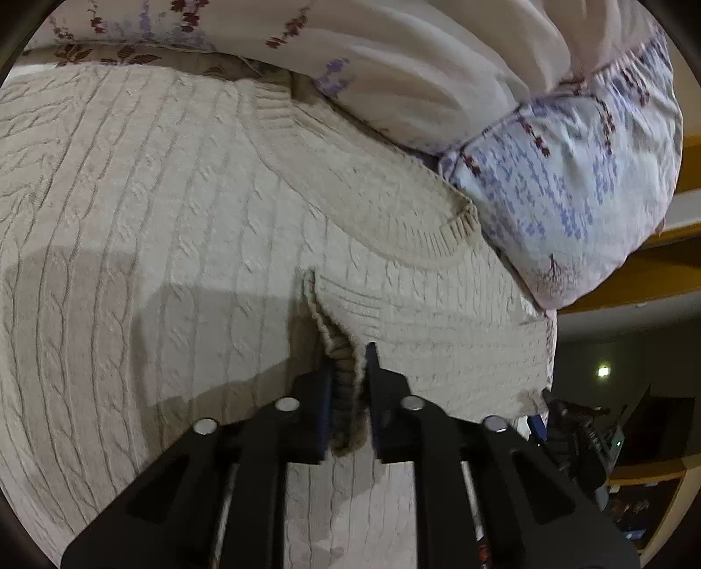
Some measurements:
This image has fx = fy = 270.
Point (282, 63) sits 11.2 cm from the camera.
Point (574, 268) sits 25.7 cm from the camera.
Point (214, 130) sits 10.7 cm from the camera.
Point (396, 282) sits 17.0 cm from the camera.
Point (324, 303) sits 12.5 cm from the camera.
